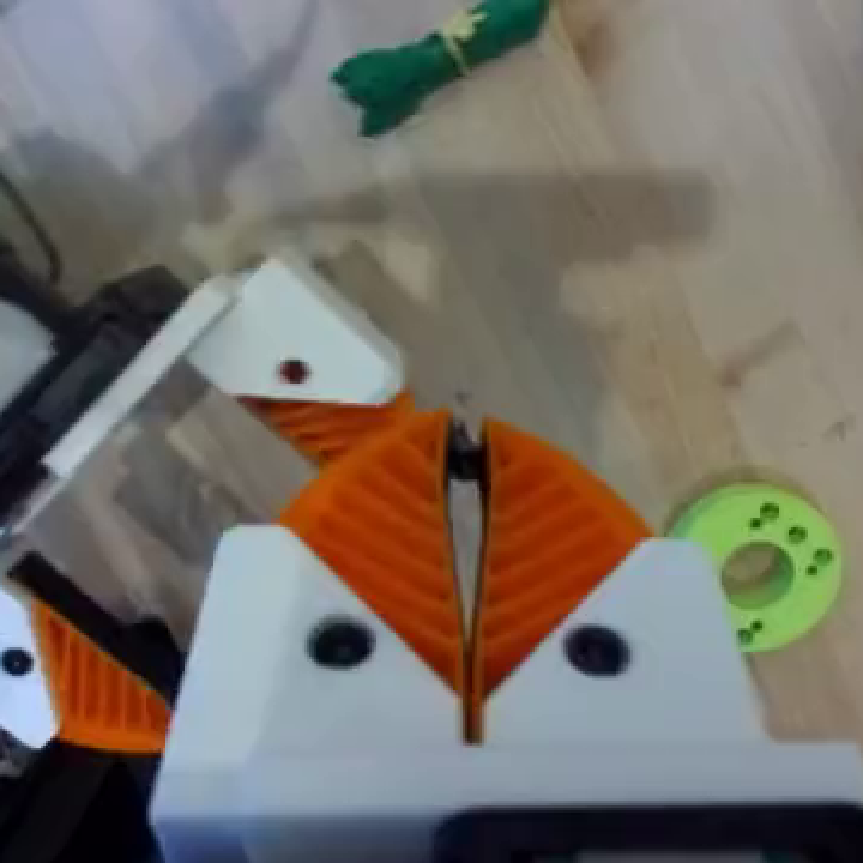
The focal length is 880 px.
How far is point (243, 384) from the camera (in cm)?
25.5
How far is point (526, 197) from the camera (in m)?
0.423
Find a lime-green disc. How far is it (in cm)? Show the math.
Location: (746, 516)
Endpoints: (723, 487), (812, 627)
Apparent span = √((812 − 723)² + (627 − 487)²) = 166 px
Physical span ≈ 8.7 cm
Depth = focal length × physical span / apparent span = 880 × 8.7 / 166 = 46.1 cm
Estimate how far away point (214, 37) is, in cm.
40.7
